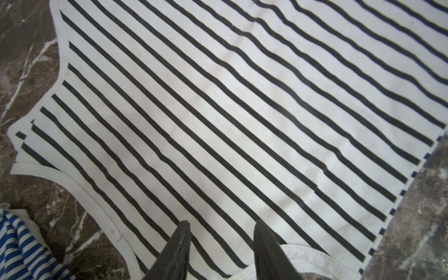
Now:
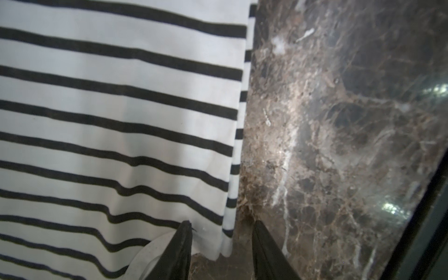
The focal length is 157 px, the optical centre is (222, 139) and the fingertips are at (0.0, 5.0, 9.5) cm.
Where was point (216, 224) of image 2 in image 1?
[359, 261]
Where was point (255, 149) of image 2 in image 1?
[404, 222]
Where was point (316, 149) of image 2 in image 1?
out of view
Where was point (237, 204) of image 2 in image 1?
[375, 252]
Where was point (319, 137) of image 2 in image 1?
out of view
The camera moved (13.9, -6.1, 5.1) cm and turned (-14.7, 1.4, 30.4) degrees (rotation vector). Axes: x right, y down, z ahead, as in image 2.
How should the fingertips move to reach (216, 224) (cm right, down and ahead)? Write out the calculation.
Match in image 1: (359, 261)
Lens distortion: small
With the camera's turn undone = (359, 261) rotated by (14.7, -1.4, -30.4) degrees = (369, 135)
Parallax in x = 369 − 216 = 153 px
Pixels from centre = 369 − 222 = 147 px
Depth = (focal length × move right − pixels from centre × move ahead) ÷ parallax = (157 × 13.9 − 147 × 5.1) ÷ 153 = (2182.3 − 749.7) ÷ 153 = 1432.6 ÷ 153 = 9.4 cm
Right of the camera ≈ -0.3 cm
Down from the camera ≈ 4.8 cm
From the fingertips = (right, down, depth) − fingertips = (-0.3, 4.8, 9.4) − (0.0, 5.0, 9.5) = (-0.3, -0.2, -0.1) cm
Between the fingers? yes
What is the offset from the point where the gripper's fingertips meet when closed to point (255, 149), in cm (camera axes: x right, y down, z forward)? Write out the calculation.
Match in image 1: (404, 222)
Lens distortion: small
With the camera's turn undone = (404, 222) rotated by (14.7, -1.4, -30.4) degrees = (398, 82)
Parallax in x = 398 − 255 = 143 px
Pixels from centre = 398 − 222 = 176 px
Depth = (focal length × move right − pixels from centre × move ahead) ÷ parallax = (157 × 13.9 − 176 × 5.1) ÷ 143 = (2182.3 − 897.6) ÷ 143 = 1284.7 ÷ 143 = 9.0 cm
Right of the camera = (x − centre x) × depth ÷ focal length = (255 − 222) × 9.0 ÷ 157 = 1.9 cm
Down from the camera = (y − centre y) × depth ÷ focal length = (149 − 139) × 9.0 ÷ 157 = 0.6 cm
From the fingertips = (right, down, depth) − fingertips = (1.9, 0.6, 9.0) − (0.0, 5.0, 9.5) = (1.9, -4.4, -0.5) cm
Between the fingers? no
